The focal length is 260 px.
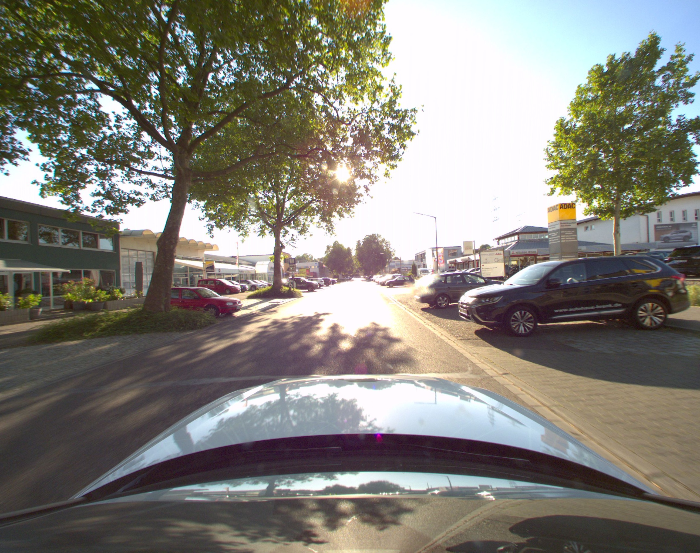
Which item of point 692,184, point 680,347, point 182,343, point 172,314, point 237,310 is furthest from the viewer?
point 692,184

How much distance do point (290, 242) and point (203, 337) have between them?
17540mm

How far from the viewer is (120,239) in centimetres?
2178

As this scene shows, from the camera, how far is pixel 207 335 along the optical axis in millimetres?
8007

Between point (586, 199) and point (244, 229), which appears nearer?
point (586, 199)

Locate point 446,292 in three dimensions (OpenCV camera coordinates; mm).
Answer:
(3934, 741, 11300)

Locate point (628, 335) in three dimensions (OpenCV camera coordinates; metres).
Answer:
(5.64, 1.23, 5.41)

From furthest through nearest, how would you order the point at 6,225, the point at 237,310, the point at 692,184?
the point at 6,225 > the point at 692,184 > the point at 237,310

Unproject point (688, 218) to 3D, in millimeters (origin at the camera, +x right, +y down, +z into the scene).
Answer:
(41164, -6873, 32279)

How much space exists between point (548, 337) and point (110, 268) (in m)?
28.0

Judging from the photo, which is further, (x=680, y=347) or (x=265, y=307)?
(x=265, y=307)

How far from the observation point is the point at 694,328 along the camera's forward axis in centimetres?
522

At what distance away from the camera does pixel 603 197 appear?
1707 centimetres

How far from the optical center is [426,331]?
7.22m

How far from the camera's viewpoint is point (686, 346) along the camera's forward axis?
4.46 metres

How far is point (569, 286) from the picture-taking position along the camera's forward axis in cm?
581

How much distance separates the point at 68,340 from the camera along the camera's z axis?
7700 mm

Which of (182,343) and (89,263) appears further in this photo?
(89,263)

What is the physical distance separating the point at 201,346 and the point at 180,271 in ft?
126

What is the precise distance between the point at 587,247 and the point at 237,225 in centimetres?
4003

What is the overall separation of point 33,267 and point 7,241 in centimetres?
244

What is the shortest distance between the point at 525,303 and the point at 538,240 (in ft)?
128

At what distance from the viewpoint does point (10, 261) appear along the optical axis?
14855 millimetres
